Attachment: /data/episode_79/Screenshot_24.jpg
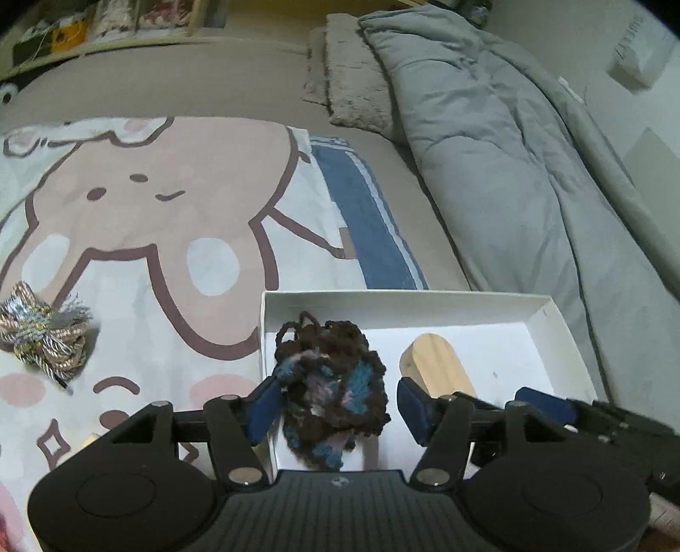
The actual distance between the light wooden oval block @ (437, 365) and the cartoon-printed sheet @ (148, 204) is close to 304 millimetres.
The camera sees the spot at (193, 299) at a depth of 227 millimetres.
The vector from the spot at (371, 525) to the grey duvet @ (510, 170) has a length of 485 millimetres.
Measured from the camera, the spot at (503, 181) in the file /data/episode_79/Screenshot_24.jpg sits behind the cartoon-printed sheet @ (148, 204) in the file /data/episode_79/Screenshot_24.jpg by 114 millimetres.
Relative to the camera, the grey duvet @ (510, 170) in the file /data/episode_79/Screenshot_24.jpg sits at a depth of 386 millimetres.
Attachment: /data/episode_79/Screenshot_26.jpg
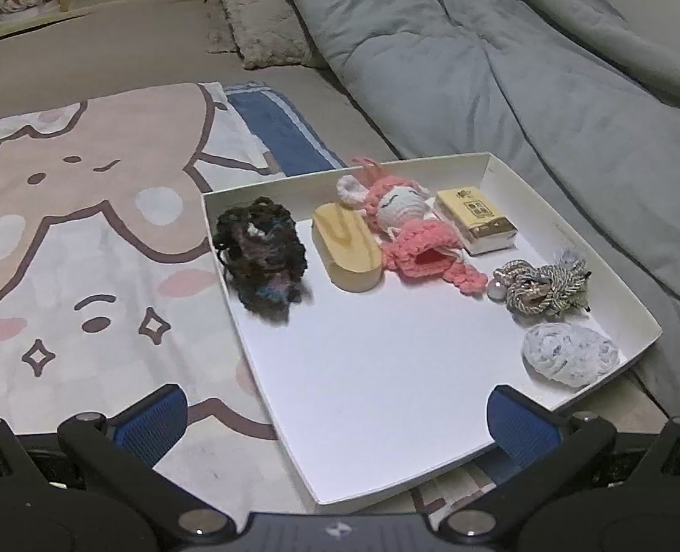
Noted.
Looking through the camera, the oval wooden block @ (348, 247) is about 377 millimetres away.
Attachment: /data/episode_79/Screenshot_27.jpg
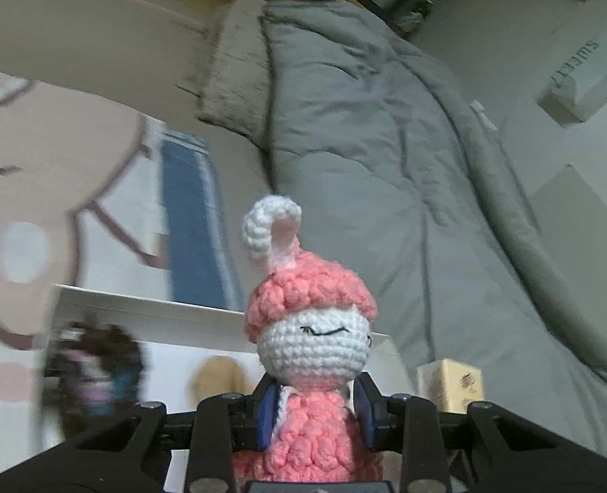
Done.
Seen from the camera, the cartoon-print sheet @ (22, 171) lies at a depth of 276 millimetres.
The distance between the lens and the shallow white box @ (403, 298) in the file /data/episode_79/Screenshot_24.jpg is 240 millimetres.
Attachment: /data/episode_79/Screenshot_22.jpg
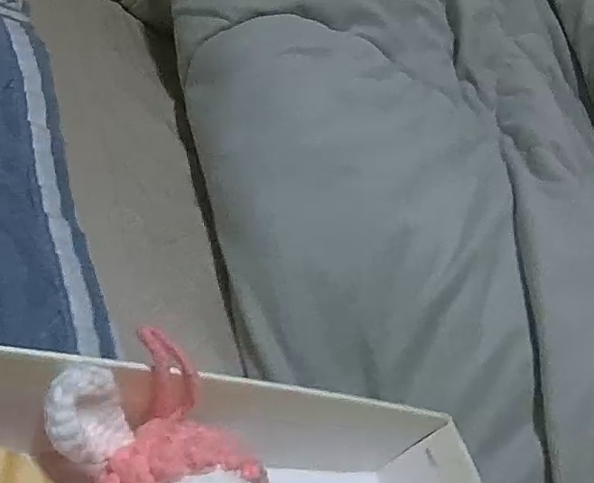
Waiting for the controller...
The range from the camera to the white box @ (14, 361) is 166 millimetres.
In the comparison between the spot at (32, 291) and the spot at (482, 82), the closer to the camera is the spot at (32, 291).
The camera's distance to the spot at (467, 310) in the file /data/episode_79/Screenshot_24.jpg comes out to 282 millimetres.
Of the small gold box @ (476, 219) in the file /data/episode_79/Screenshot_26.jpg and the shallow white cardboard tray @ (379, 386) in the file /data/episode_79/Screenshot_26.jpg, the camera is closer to the shallow white cardboard tray.
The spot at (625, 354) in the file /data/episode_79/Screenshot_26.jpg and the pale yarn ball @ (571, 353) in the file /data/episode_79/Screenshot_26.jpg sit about 99 millimetres from each other.
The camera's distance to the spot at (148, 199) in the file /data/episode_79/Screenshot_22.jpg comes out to 378 millimetres.
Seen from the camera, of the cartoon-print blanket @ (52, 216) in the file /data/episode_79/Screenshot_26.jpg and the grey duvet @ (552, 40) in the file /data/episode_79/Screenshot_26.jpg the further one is the grey duvet.
